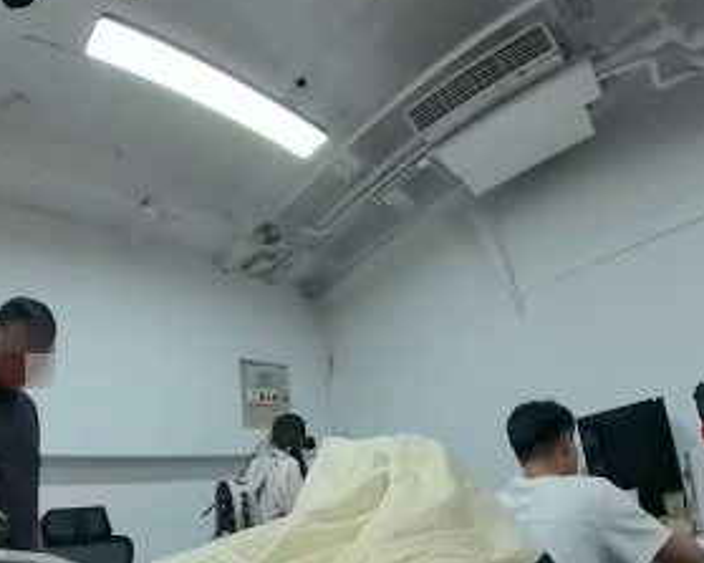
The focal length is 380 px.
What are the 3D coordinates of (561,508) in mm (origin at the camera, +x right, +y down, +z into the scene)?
(463, 459, 651)

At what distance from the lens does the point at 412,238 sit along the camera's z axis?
3.196m

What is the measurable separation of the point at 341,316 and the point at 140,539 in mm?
2455

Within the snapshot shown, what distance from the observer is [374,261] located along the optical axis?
344.2 centimetres

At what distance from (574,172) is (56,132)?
3252mm

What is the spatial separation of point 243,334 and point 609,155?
293.8 centimetres

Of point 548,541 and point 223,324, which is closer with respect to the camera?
point 548,541

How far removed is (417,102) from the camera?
7.194ft

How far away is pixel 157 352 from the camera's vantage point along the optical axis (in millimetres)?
2556

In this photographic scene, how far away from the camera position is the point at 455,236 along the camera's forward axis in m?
2.901

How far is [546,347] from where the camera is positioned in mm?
2174

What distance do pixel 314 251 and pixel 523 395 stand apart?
2081 mm

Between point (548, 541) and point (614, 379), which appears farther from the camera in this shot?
point (614, 379)

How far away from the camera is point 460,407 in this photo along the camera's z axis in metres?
2.450

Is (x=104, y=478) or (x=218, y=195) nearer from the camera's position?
(x=104, y=478)

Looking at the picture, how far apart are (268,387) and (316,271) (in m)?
1.201

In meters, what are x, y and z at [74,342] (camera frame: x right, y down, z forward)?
(-1.817, 0.280, 2.201)

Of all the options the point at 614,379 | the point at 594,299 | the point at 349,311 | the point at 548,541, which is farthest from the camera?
the point at 349,311

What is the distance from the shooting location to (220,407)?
266.0cm

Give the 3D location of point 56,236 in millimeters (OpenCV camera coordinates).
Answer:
(-2076, -457, 2457)

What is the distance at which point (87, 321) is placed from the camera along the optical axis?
232.0 centimetres

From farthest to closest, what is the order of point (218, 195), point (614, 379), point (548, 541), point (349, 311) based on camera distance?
point (349, 311)
point (218, 195)
point (614, 379)
point (548, 541)

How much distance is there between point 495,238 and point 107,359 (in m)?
2.747
